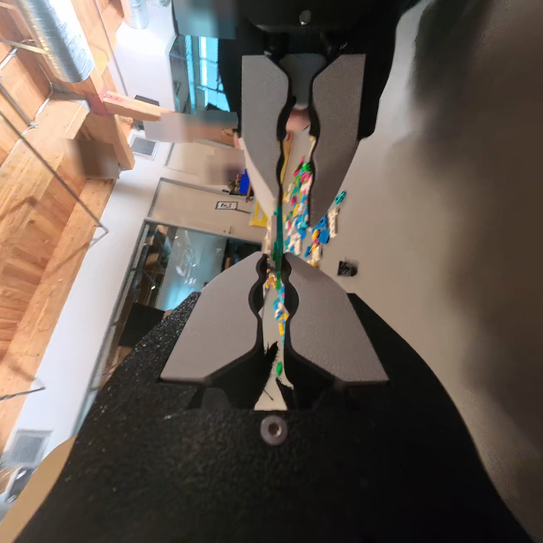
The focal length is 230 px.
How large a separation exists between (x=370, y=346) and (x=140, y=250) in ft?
15.045

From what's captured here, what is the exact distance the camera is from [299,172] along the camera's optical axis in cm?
42.6

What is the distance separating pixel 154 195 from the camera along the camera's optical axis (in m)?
4.301

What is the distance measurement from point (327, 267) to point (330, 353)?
187 mm

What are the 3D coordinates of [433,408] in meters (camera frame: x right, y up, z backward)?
(0.041, -0.034, -0.057)

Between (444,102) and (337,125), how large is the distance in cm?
6.8

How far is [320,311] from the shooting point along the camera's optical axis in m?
0.086

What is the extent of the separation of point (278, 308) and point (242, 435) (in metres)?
0.357

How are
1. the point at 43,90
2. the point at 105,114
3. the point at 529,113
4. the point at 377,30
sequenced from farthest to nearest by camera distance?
the point at 105,114 > the point at 43,90 > the point at 377,30 > the point at 529,113

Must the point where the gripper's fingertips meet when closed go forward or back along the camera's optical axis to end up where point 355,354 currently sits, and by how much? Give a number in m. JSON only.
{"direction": "back", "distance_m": 0.073}

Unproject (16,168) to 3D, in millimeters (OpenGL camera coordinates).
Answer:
(-2897, 1173, -2586)

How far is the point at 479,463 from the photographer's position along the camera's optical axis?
4.8 centimetres

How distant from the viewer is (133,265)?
12.770 feet

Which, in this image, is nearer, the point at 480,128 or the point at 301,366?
the point at 301,366

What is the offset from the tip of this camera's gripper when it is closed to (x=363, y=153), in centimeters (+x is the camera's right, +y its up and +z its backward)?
(8.8, 10.3, -7.4)

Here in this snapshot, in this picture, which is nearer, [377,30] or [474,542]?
[474,542]

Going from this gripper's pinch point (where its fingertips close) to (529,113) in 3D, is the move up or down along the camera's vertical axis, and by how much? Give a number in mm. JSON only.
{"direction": "up", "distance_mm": 54}

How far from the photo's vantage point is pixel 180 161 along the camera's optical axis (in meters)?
4.706

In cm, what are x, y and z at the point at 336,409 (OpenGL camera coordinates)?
(1.6, -3.4, -5.6)

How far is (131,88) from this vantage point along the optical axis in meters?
4.245

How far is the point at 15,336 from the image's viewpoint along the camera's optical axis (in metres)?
3.082

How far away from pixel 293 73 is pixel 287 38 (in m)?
0.017

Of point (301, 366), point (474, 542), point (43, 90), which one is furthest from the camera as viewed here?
point (43, 90)

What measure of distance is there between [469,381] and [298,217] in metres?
0.334

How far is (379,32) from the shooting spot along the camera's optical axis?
0.116m

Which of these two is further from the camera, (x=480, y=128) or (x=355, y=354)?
(x=480, y=128)

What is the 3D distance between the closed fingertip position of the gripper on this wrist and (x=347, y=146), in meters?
0.076
